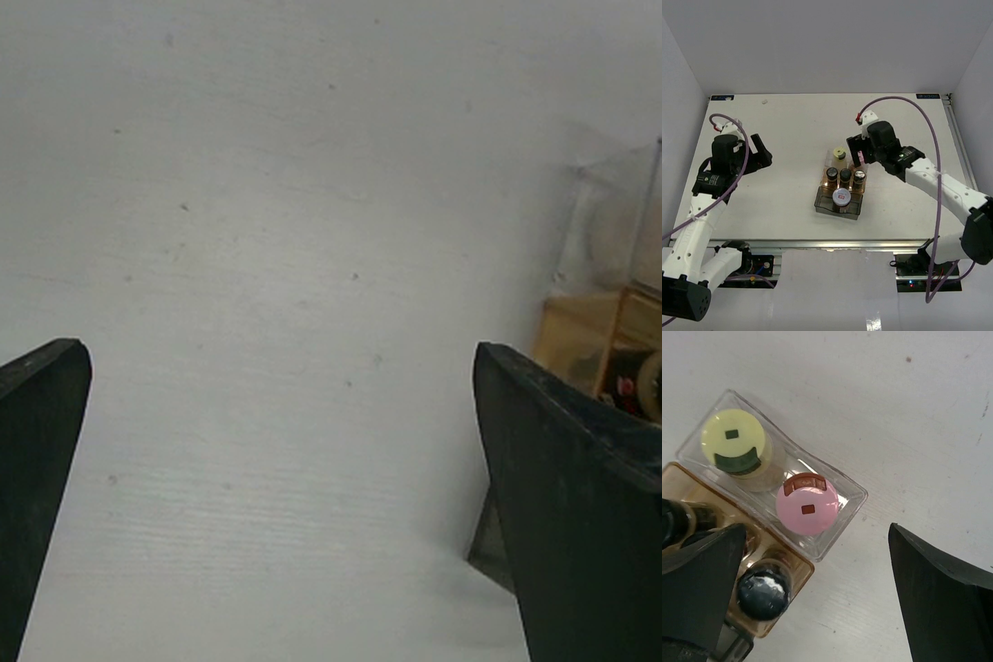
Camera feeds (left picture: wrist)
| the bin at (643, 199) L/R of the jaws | right |
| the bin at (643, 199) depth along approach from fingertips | 18cm |
